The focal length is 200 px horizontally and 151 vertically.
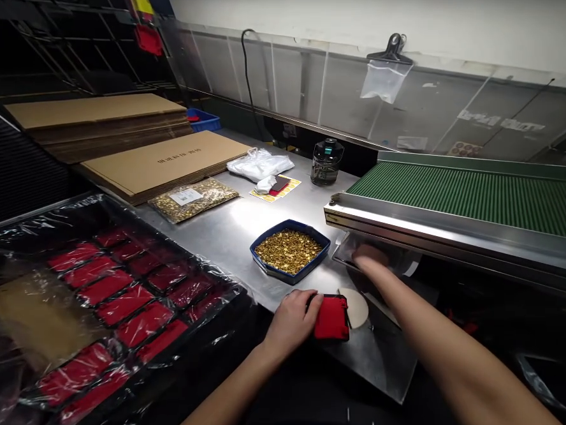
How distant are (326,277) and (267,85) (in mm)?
957

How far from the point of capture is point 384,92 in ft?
1.658

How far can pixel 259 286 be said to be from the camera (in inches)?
19.75

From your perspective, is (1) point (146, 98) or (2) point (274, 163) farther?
(1) point (146, 98)

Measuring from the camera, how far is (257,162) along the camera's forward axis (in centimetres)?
82.1

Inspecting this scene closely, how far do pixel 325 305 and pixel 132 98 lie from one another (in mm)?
1320

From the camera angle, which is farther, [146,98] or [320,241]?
[146,98]

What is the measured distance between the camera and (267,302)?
0.474 m

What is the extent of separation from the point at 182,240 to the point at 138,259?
0.122 m

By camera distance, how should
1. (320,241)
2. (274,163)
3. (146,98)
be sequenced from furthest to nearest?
(146,98), (274,163), (320,241)

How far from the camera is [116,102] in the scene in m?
0.940

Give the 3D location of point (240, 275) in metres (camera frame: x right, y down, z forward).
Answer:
(-0.100, 0.203, 0.516)

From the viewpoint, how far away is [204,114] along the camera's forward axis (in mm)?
1190

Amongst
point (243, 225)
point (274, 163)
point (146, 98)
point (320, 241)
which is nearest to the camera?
point (320, 241)

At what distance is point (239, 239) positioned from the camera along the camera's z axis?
592mm

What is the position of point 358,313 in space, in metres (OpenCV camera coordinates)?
(0.169, 0.297, 0.424)

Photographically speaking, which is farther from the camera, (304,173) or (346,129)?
(304,173)

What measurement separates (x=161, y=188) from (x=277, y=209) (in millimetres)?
405

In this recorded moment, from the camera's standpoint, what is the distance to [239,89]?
866mm

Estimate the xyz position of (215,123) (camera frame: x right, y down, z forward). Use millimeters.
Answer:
(-361, -648, 1149)

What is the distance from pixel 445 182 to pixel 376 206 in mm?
270

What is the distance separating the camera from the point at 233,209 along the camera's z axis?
70.1cm

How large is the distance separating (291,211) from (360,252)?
303 millimetres
